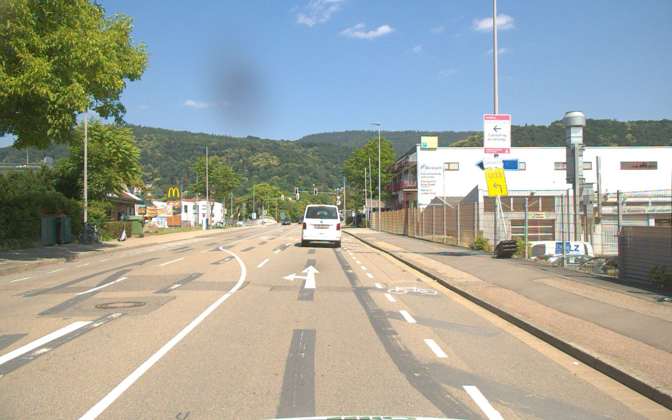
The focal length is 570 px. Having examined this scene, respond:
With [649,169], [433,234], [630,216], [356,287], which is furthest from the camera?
[649,169]

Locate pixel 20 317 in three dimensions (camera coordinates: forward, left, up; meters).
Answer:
(9.02, 5.13, -1.69)

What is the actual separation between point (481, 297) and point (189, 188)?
62526mm

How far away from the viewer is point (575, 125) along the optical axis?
126 ft

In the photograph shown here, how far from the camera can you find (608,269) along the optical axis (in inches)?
454

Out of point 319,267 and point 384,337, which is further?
point 319,267

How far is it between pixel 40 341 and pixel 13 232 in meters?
18.4

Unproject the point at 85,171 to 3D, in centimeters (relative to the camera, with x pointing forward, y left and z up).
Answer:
(3263, 1480, 193)

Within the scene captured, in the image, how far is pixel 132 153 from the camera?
35900mm

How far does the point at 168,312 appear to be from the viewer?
30.0 feet

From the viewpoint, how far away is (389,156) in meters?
73.7

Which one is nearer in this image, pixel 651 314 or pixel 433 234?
pixel 651 314

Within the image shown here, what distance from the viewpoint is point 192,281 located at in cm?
1365

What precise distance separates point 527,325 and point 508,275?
5.64 metres

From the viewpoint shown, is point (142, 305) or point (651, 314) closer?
point (651, 314)

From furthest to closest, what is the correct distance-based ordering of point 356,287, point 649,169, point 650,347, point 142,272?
1. point 649,169
2. point 142,272
3. point 356,287
4. point 650,347

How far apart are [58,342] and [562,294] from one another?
30.1 ft

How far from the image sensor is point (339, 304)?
10.3 meters

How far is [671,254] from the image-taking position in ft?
31.4

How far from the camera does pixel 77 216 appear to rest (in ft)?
93.8

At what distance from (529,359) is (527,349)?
585mm

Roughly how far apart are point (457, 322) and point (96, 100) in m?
17.9

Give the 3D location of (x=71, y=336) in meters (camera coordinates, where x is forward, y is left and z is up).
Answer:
(7.43, 3.55, -1.62)
